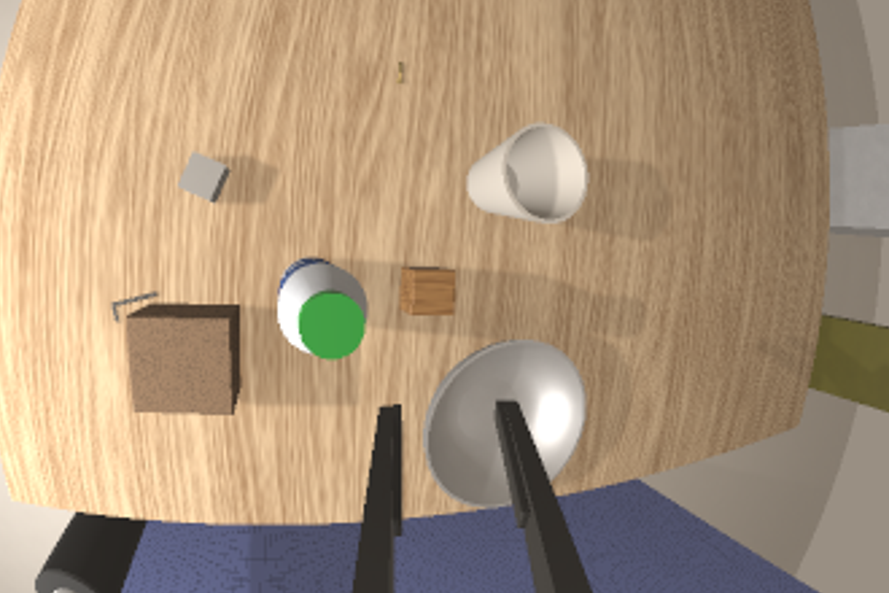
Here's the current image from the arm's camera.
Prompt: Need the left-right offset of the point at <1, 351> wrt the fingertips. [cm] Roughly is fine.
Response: Approximately 36 centimeters left.

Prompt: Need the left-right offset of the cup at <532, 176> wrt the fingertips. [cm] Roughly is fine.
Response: Approximately 9 centimeters right.

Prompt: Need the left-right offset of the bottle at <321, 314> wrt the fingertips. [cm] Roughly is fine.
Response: Approximately 5 centimeters left.

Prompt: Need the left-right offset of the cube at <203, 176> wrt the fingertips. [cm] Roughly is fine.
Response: Approximately 15 centimeters left.

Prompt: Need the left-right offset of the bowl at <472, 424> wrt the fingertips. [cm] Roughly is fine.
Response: Approximately 4 centimeters right.

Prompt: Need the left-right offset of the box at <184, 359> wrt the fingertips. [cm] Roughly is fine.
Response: Approximately 16 centimeters left.

